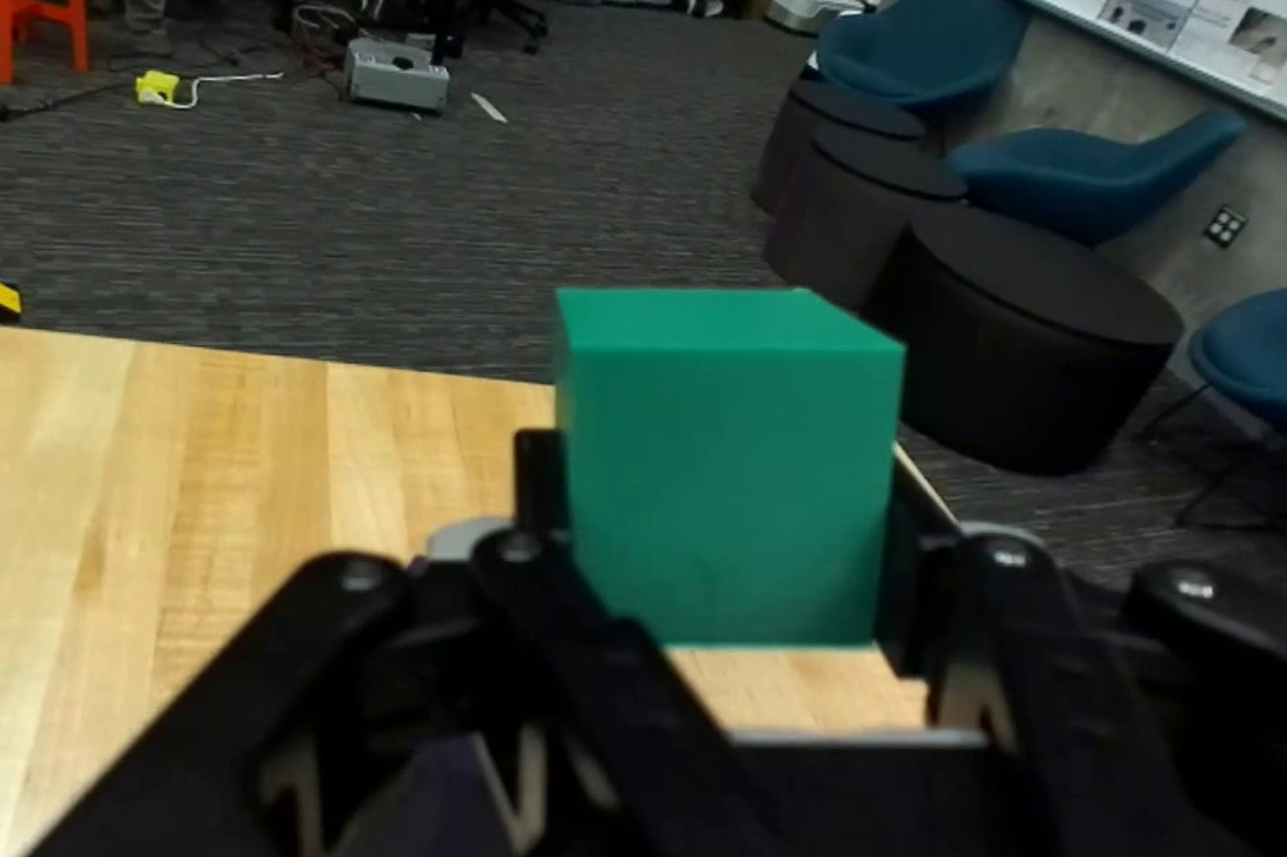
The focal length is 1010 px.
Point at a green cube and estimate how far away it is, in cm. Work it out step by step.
Location: (729, 495)
Edge pixels: (564, 468), (893, 468)
Size in pixels = 893 − 564 = 329 px
Actual size ≈ 4.6 cm
Distance from the camera = focal length × actual size / size in pixels = 1010 × 4.6 / 329 = 14.1 cm
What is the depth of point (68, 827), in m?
0.081
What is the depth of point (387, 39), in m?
3.452
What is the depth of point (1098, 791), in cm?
7.7
